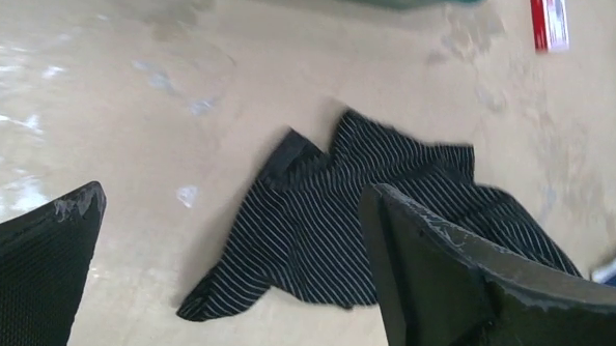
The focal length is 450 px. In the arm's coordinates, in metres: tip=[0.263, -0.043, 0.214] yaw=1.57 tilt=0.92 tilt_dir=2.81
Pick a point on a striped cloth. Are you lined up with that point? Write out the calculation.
Striped cloth: at (296, 252)
Going straight down, the gripper lands at: (146, 155)
Error right in the picture ≈ 0.125 m
Error up in the picture ≈ -0.085 m
Picture right, in the arm's axes = (cos(yaw), sin(yaw)) = (cos(1.57), sin(1.57)) = (0.001, 1.000)
Picture up, in the arm's axes = (-sin(yaw), cos(yaw)) = (-1.000, 0.001)
Move = error right * picture right + error up * picture up = 0.125 * (0.001, 1.000) + (-0.085) * (-1.000, 0.001) = (0.085, 0.125) m
New position = tip + move = (0.263, -0.043) + (0.085, 0.125) = (0.348, 0.082) m
Length of the move = sqrt(0.085^2 + 0.125^2) = 0.151 m
Lined up (within 0.02 m)? 0.151 >= 0.02, so no
